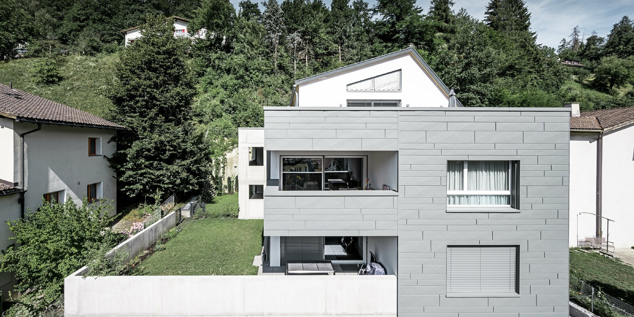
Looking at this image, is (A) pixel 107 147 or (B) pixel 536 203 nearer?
(B) pixel 536 203

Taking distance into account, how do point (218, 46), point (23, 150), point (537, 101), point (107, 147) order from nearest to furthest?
1. point (23, 150)
2. point (107, 147)
3. point (537, 101)
4. point (218, 46)

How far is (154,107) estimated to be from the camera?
1870cm

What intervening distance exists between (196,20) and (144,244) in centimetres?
3232

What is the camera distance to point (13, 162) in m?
10.5

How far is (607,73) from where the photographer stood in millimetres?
44438

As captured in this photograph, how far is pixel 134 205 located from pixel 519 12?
65.9 metres

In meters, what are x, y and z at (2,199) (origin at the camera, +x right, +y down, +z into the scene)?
(-10.39, 1.36, 9.72)

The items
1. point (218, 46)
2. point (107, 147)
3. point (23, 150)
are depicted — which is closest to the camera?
point (23, 150)

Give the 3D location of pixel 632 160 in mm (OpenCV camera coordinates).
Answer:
(15436, 78, 14414)

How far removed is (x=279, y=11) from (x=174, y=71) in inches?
871

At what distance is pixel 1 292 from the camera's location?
8.13 meters

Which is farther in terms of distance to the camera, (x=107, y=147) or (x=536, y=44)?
(x=536, y=44)

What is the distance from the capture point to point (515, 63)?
3562 centimetres

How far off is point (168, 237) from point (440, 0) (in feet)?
154

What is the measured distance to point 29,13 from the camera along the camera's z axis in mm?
48938

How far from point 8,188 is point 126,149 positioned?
304 inches

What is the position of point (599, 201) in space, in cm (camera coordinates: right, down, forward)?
(1385, 211, 1444)

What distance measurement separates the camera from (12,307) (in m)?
8.04

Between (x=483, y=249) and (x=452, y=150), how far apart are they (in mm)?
2744

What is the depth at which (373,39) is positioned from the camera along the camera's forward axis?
3562 centimetres

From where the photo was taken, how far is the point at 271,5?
37375 millimetres

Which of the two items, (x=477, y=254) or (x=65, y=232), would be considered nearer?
(x=477, y=254)
